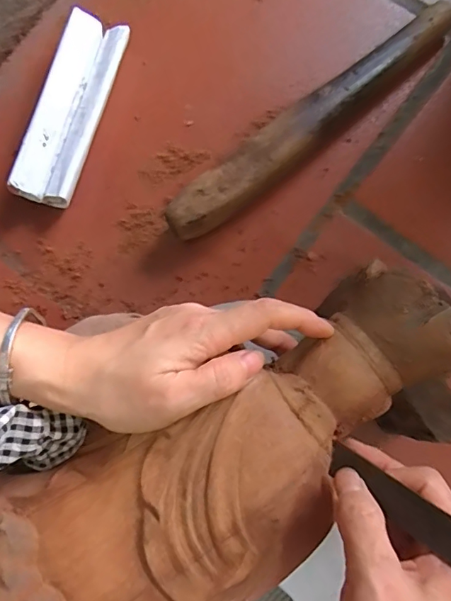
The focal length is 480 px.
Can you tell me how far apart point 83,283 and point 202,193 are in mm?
159

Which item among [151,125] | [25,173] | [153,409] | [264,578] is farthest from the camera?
[151,125]

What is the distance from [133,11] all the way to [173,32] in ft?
0.213

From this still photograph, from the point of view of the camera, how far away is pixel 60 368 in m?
0.258

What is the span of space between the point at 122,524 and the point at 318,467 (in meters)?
0.113

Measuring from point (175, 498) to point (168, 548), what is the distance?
0.028 m

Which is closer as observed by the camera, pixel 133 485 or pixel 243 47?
pixel 133 485

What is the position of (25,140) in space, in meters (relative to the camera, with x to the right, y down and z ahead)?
(-0.207, -0.165, 0.492)

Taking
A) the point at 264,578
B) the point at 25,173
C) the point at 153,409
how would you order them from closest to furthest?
the point at 153,409, the point at 264,578, the point at 25,173

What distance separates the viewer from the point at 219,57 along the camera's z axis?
0.560m

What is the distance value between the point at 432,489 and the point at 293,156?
35.6 centimetres

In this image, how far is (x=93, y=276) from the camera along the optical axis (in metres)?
0.505

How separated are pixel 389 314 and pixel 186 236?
26.0cm

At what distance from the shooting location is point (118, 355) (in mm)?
260

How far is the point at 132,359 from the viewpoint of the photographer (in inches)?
10.03

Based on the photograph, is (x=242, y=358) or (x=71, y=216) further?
(x=71, y=216)

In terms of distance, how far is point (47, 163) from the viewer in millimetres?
502

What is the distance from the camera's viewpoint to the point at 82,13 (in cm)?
52.3

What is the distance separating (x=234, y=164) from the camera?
48.0cm

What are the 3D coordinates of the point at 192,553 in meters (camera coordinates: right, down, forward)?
(-0.018, 0.139, 0.262)

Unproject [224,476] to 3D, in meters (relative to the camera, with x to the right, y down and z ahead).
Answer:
(0.000, 0.096, 0.259)

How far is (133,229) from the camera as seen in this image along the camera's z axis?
20.32 inches

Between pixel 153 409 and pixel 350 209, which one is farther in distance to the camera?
pixel 350 209
